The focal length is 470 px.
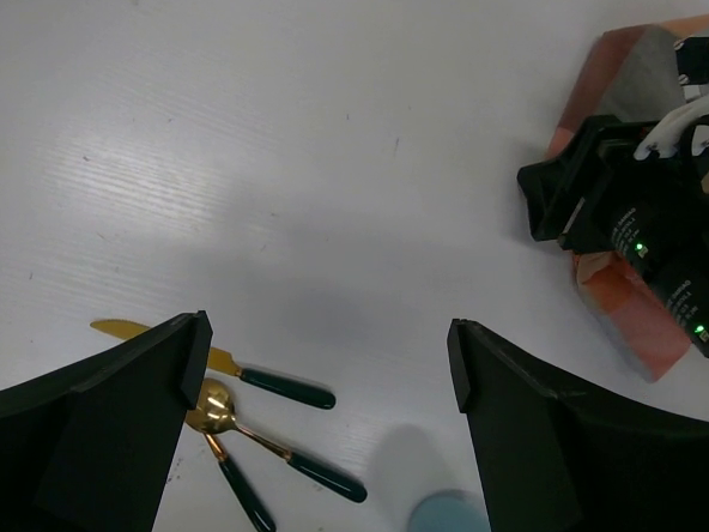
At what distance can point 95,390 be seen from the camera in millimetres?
87

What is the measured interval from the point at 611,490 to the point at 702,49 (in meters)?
0.285

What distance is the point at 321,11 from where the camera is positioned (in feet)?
1.162

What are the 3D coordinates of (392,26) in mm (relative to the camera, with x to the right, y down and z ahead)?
(29, -186, 368)

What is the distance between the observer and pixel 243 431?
37.5 cm

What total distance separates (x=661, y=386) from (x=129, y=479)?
1.715ft

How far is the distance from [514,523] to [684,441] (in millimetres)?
60

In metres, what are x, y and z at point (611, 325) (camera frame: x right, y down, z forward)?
(0.241, 0.056, 0.442)

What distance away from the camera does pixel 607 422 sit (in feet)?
0.230

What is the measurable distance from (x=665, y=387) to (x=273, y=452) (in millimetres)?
394

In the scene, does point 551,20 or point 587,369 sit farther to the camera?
point 587,369

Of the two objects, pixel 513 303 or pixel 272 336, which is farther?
pixel 513 303

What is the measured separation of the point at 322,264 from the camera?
1.234 feet

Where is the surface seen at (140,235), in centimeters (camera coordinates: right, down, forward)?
(-15.7, -2.2, 34.2)

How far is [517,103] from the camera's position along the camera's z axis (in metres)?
0.398

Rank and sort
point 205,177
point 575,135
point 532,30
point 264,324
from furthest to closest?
point 532,30
point 264,324
point 205,177
point 575,135

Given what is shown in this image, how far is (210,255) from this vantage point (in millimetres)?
355

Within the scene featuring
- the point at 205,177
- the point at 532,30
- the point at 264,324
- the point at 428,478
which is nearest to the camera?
the point at 205,177

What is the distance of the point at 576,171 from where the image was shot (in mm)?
310

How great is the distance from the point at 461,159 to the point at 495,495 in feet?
1.050

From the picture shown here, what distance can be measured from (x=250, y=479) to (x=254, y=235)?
202 millimetres

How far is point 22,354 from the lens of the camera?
0.330 metres

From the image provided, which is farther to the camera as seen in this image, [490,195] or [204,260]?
[490,195]
